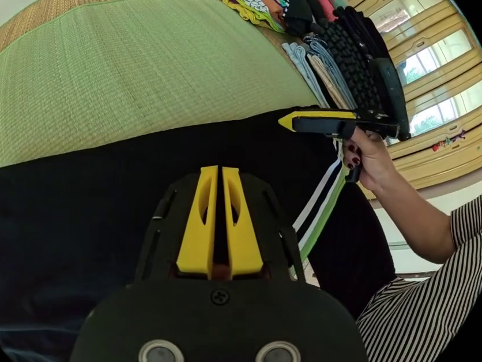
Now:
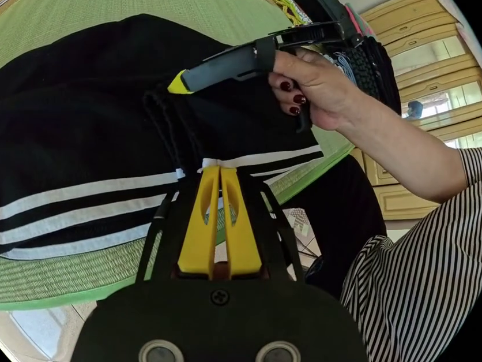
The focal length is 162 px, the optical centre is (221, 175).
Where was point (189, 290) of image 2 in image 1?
on the gripper
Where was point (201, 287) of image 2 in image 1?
on the gripper
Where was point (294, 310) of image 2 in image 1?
on the gripper
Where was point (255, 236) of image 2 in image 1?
on the gripper
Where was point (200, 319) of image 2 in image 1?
on the gripper
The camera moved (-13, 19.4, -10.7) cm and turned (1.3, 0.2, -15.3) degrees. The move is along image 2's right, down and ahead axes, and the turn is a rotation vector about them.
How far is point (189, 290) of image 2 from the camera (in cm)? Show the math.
Match in image 1: it moves with the camera, so can't triangulate
Depth by eye ~ 4.9 cm
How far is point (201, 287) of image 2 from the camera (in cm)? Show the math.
Match in image 1: it moves with the camera, so can't triangulate
Depth by eye ~ 5.0 cm
